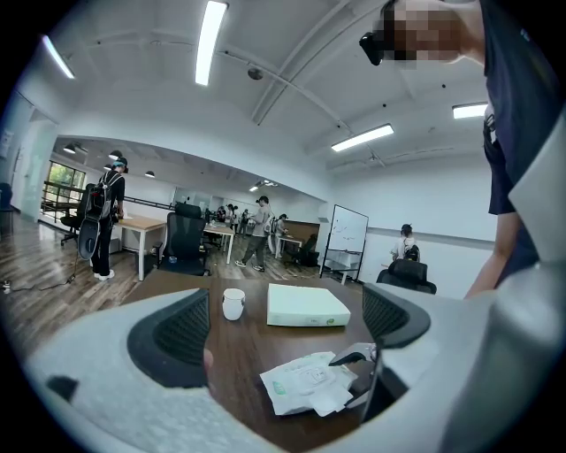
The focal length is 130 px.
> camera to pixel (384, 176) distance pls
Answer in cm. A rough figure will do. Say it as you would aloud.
Two hundred ninety centimetres.
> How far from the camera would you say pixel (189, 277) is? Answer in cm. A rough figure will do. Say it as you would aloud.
Fifty-eight centimetres.
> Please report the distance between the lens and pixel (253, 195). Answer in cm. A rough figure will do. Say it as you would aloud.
Five hundred eight centimetres.
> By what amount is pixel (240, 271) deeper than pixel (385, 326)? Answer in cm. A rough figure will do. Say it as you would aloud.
Two hundred fifty-five centimetres.
